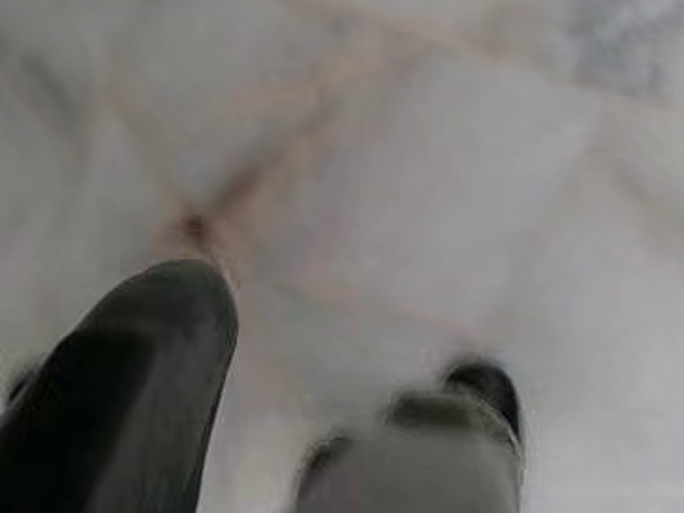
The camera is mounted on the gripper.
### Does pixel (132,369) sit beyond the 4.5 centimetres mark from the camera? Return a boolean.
true

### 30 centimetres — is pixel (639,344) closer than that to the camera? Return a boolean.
false

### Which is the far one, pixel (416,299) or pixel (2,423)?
pixel (416,299)

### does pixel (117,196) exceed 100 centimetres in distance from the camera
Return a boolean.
false

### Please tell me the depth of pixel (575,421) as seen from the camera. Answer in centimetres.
~59.3 centimetres

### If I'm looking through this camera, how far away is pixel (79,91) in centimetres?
~72.5 centimetres

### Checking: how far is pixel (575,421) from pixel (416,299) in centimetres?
~15.8 centimetres

